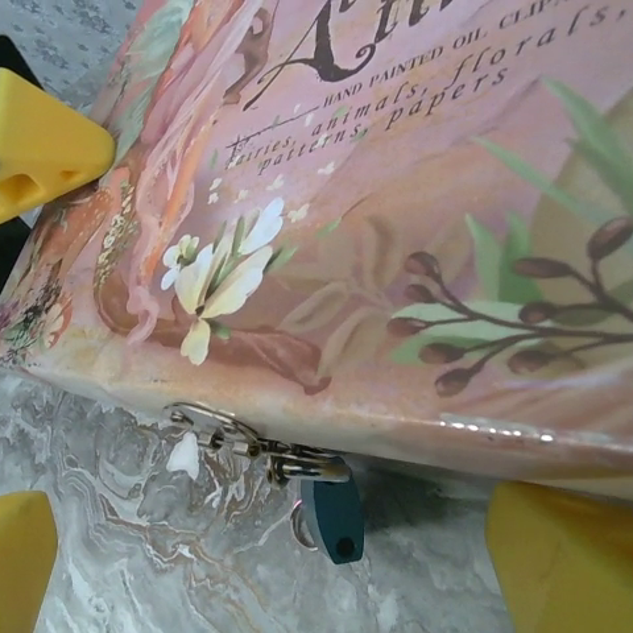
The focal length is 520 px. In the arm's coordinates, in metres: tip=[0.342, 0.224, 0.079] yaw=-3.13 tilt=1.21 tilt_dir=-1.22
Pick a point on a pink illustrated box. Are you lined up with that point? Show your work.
Pink illustrated box: at (394, 198)
Spot straight below the gripper: (432, 562)
Gap right in the image ≈ 0.046 m, ignoring height (the point only appears left of the landing spot because of the viewpoint)
Gap up in the image ≈ 0.026 m
Image right, in the arm's axes = (cos(yaw), sin(yaw)) = (cos(-3.13), sin(-3.13)) = (-1.000, -0.012)
Image up, in the arm's axes = (-sin(yaw), cos(yaw)) = (0.012, -1.000)
Move = gap right × image right + gap up × image up = 0.046 × (-1.000, -0.012) + 0.026 × (0.012, -1.000) = (-0.046, -0.027) m
Goal = tip + move = (0.342, 0.224) + (-0.046, -0.027) = (0.296, 0.197) m
Length of the move = √((-0.046)² + (-0.027)²) = 0.053 m
Lined up (within 0.02 m)? 0.053 ≥ 0.02, so no
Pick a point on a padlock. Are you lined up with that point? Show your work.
Padlock: at (331, 514)
Spot straight below the gripper: (432, 562)
Gap right in the image ≈ -0.008 m
Gap up in the image ≈ 0.007 m
Image right, in the arm's axes = (cos(yaw), sin(yaw)) = (cos(-3.13), sin(-3.13)) = (-1.000, -0.012)
Image up, in the arm's axes = (-sin(yaw), cos(yaw)) = (0.012, -1.000)
Move = gap right × image right + gap up × image up = -0.008 × (-1.000, -0.012) + 0.007 × (0.012, -1.000) = (0.008, -0.007) m
Goal = tip + move = (0.342, 0.224) + (0.008, -0.007) = (0.350, 0.217) m
Length of the move = √(0.008² + (-0.007)²) = 0.011 m
Lined up (within 0.02 m)? 0.011 < 0.02, so yes
